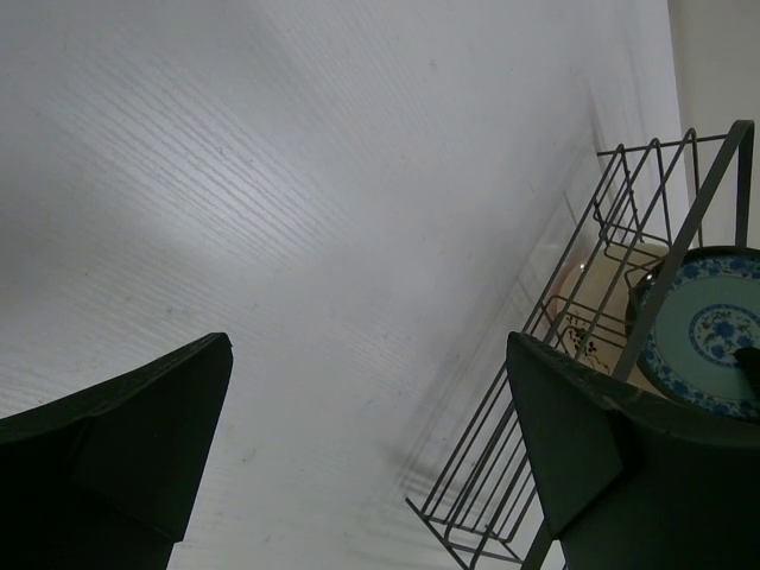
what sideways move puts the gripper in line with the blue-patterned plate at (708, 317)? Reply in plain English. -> 270 mm to the right to line up with the blue-patterned plate.
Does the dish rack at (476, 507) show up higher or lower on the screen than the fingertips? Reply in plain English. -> The dish rack at (476, 507) is lower in the image.
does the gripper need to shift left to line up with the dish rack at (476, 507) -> nope
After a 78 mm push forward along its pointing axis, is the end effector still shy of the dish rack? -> nope
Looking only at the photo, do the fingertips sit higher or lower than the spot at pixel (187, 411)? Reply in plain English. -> In the photo, the fingertips appear higher than the spot at pixel (187, 411).
